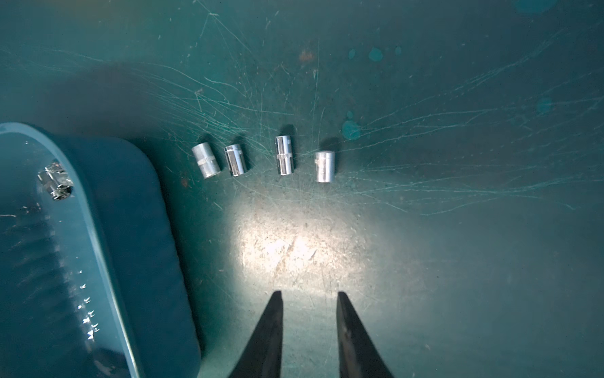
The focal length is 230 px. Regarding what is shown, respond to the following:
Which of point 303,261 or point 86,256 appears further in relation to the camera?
point 86,256

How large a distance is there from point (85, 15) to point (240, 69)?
142 millimetres

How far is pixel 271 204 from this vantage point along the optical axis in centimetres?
17.4

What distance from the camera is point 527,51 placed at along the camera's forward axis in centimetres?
12.4

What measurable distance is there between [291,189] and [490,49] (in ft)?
0.47

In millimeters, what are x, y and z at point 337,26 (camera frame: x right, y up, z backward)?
(22, 96, -143)

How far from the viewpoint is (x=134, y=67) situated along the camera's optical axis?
0.18 m

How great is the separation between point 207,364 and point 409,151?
9.70 inches

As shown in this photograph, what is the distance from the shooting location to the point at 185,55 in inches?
6.63

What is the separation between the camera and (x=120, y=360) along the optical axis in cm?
24.0

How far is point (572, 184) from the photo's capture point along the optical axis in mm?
130

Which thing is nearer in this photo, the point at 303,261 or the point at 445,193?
the point at 445,193

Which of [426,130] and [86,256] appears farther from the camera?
[86,256]

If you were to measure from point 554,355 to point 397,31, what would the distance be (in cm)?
21.6

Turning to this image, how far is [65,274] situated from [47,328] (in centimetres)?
4.6

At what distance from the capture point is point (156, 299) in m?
0.17

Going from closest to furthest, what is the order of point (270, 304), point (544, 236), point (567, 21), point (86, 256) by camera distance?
point (270, 304) < point (567, 21) < point (544, 236) < point (86, 256)

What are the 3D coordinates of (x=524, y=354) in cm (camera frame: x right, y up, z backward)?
(14.7, -10.2, -15.3)

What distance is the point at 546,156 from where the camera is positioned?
130 mm

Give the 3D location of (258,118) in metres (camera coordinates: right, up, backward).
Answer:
(-0.031, 0.048, -0.164)

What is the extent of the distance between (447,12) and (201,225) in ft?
0.71

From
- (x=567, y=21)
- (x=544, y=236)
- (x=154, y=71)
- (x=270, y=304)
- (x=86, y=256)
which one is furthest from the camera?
(x=86, y=256)

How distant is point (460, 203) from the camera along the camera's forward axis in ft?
0.47
